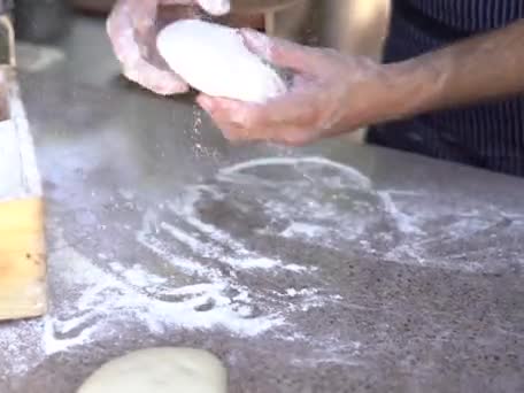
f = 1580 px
Quick question, how long is the round dough located at (217, 61) (metres)? No need to be exact. Digits only.
0.1

Compute the depth of the round dough located at (217, 61) in camera coordinates. Use metres. No need to be exact. Digits only.
1.3

